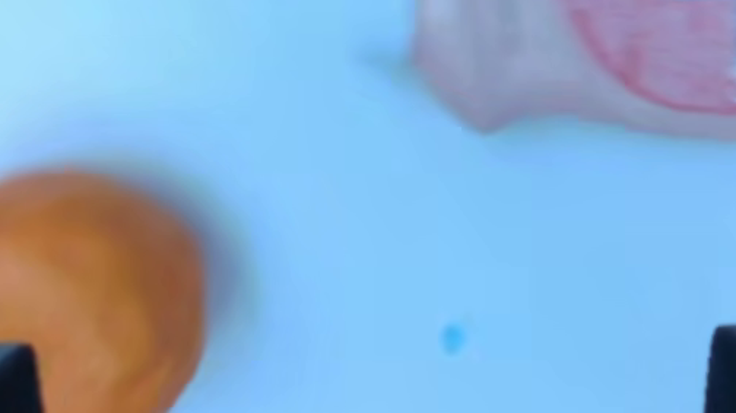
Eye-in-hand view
**Question:** Someone faces the lens and wants the pink tube at [621, 25]. Starting from the orange at [46, 304], which way should they reach, their left or right?
**Answer:** Left

**Question:** Sweeping sideways from the photo's centre, which direction gets you to the edge without ever passing the orange at [46, 304], left or right?
**Answer:** Right

